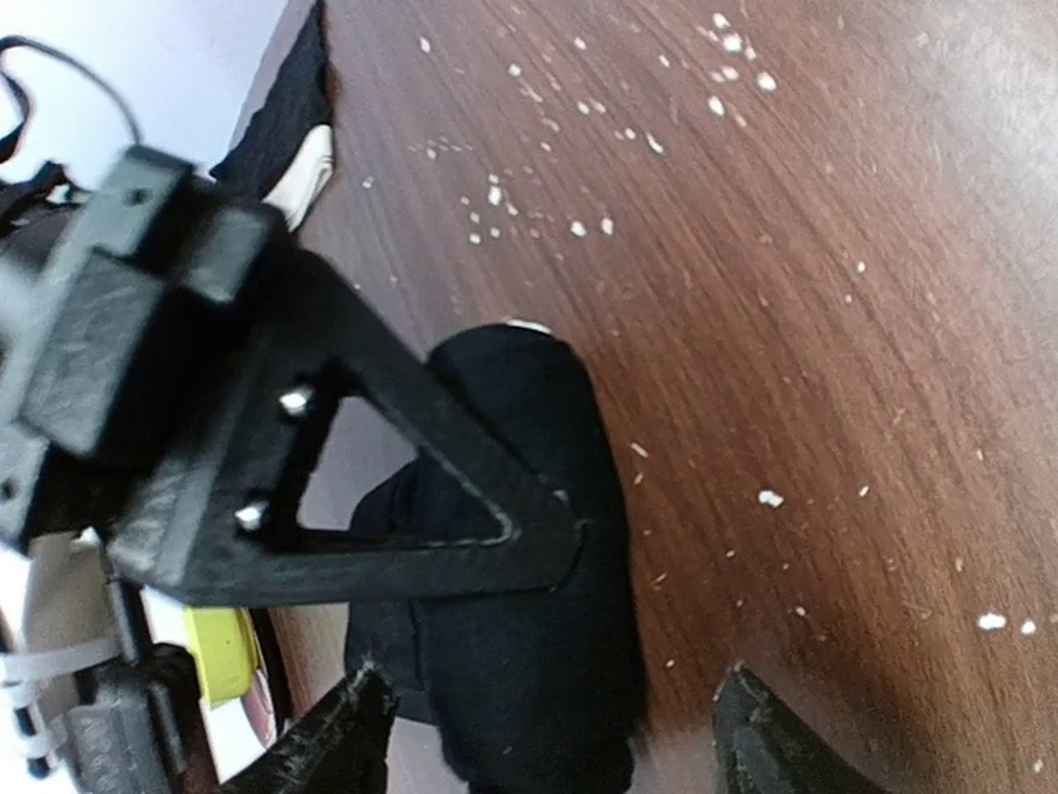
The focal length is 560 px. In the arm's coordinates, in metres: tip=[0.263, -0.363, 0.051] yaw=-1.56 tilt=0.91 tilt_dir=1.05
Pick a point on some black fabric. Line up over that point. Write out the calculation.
Black fabric: at (295, 106)
Going straight down, the gripper lands at: (676, 642)
Error right in the picture ≈ -0.286 m
Error up in the picture ≈ 0.263 m
Picture right, in the arm's axes = (cos(yaw), sin(yaw)) = (cos(-1.56), sin(-1.56)) = (0.011, -1.000)
Picture up, in the arm's axes = (-sin(yaw), cos(yaw)) = (1.000, 0.011)
Move = error right × picture right + error up × picture up = -0.286 × (0.011, -1.000) + 0.263 × (1.000, 0.011) = (0.260, 0.289) m
New position = tip + move = (0.263, -0.363) + (0.260, 0.289) = (0.523, -0.074) m
Distance to move = √(0.260² + 0.289²) = 0.389 m
Lined up before the move (within 0.02 m)? 0.389 ≥ 0.02, so no
